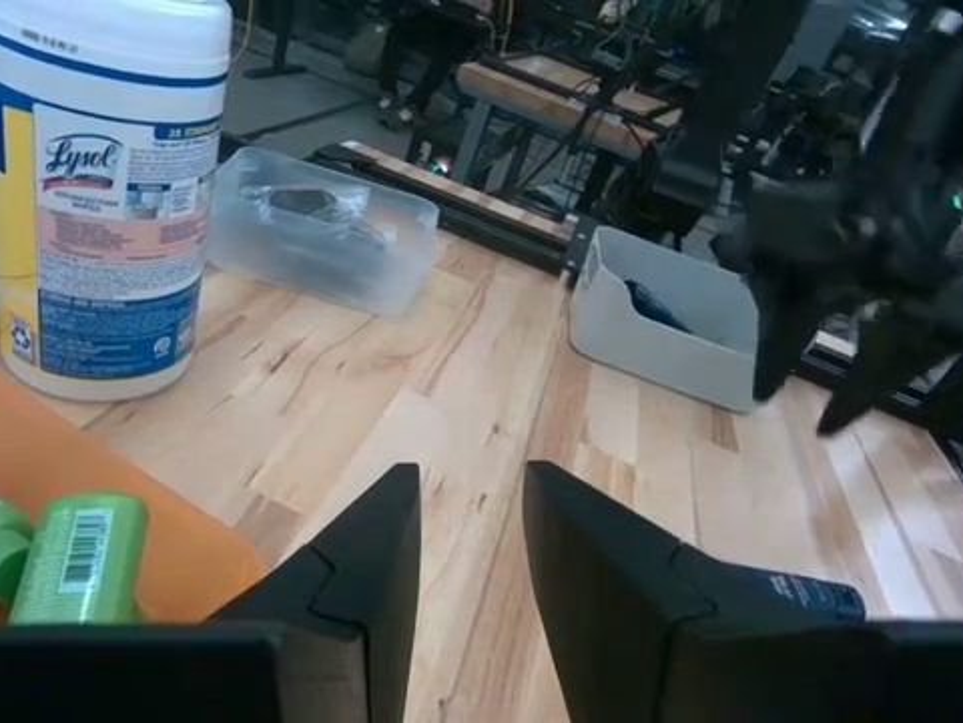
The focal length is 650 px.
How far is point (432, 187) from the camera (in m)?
0.803
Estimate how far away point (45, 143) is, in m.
0.280
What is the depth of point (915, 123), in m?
0.322
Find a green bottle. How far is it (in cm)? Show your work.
Pixel: (79, 583)
Edge pixels: (31, 555), (139, 566)
Apparent span = sqrt((139 - 31)**2 + (566 - 555)**2) = 109 px
True span ~ 3.5 cm
Depth = focal length * true span / apparent span = 650 * 3.5 / 109 = 20.9 cm
